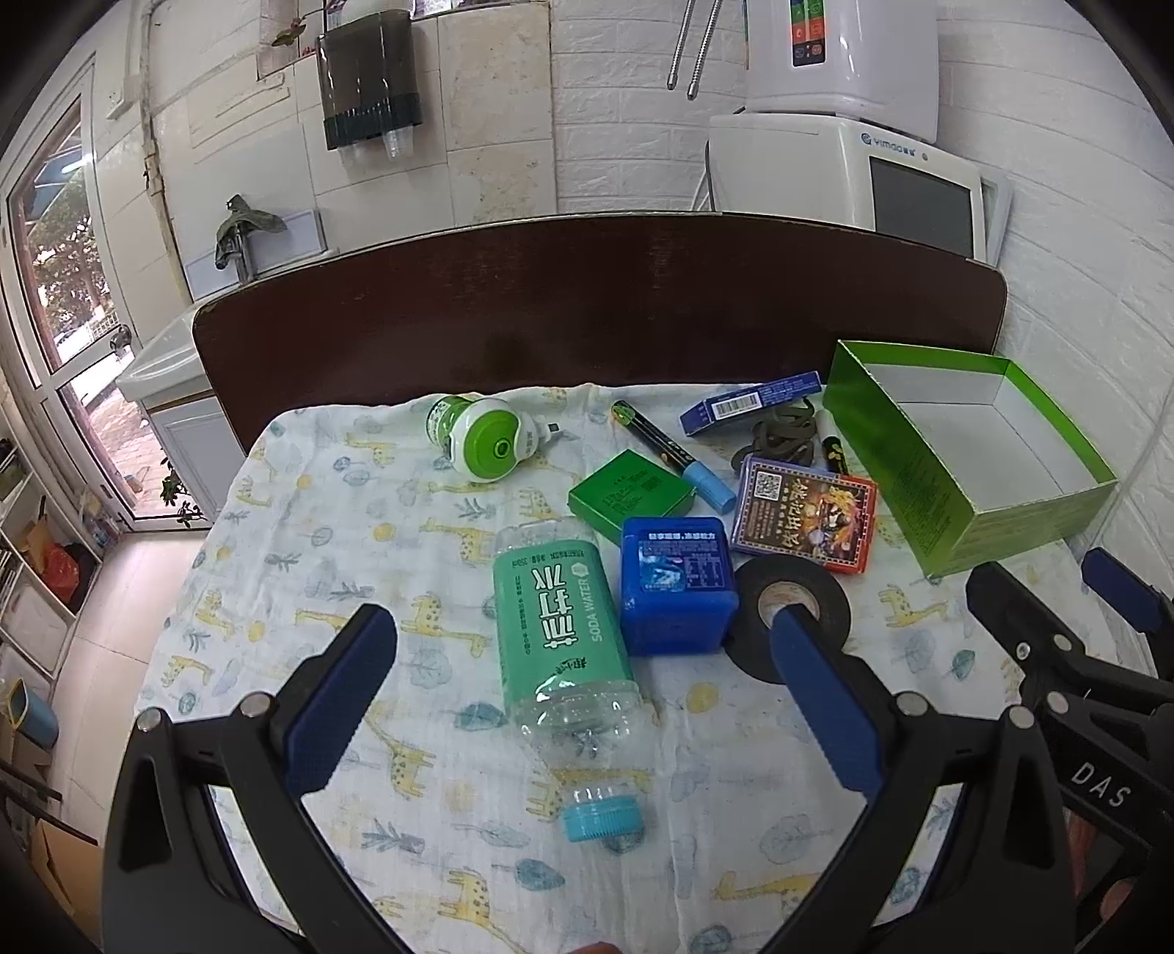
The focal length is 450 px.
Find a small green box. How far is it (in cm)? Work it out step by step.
Position in the image: (629, 485)
Edge pixels: (592, 527), (669, 471)
Span in pixels = √((669 − 592)² + (527 − 471)²) = 95 px
Physical span ≈ 6.5 cm
Depth = focal length × physical span / span in pixels = 450 × 6.5 / 95 = 30.8 cm
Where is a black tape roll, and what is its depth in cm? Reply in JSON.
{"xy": [776, 581], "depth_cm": 23.3}
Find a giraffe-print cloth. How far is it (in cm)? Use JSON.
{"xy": [438, 809], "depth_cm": 16.4}
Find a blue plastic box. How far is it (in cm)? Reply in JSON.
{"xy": [679, 594], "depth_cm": 19.2}
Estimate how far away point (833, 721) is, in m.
0.07
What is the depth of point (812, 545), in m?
0.25
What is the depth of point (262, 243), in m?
0.64
